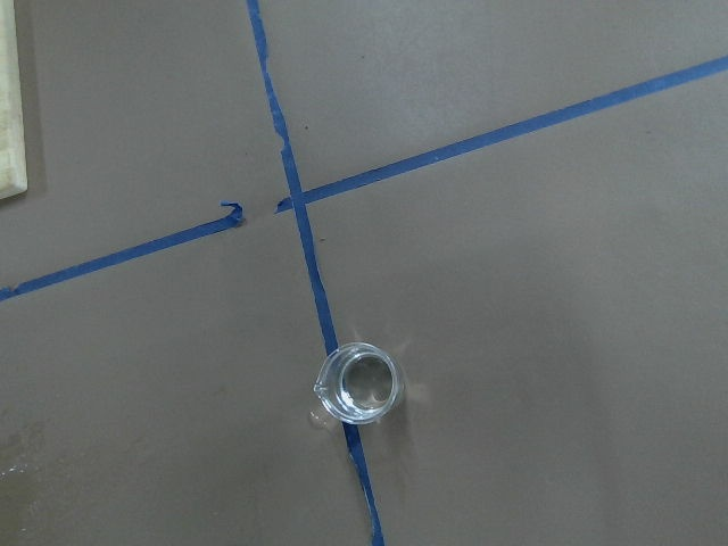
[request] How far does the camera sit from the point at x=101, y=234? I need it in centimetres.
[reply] 44.7 cm
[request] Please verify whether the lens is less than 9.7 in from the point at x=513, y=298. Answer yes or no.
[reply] no
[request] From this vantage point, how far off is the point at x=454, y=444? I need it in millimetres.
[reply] 366 mm
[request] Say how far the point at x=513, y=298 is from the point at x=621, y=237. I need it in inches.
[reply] 3.4 in
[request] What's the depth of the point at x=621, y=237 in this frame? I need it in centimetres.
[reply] 37.0 cm
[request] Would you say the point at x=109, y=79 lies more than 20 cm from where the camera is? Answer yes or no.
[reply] yes
